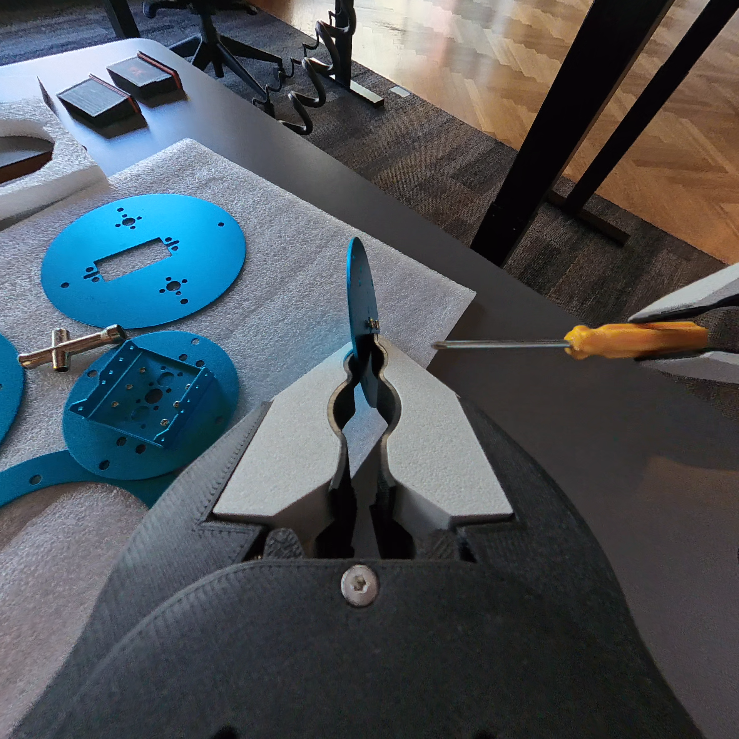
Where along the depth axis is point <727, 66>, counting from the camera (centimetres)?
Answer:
Roughly 255.8 centimetres.
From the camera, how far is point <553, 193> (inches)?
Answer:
Roughly 56.8 inches.
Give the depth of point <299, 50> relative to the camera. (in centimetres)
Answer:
Roughly 191.1 centimetres.
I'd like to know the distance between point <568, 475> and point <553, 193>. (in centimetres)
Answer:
Roughly 171.8 centimetres.
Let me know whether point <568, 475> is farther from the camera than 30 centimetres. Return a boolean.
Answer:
False
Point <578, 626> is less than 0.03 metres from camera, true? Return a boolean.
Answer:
False
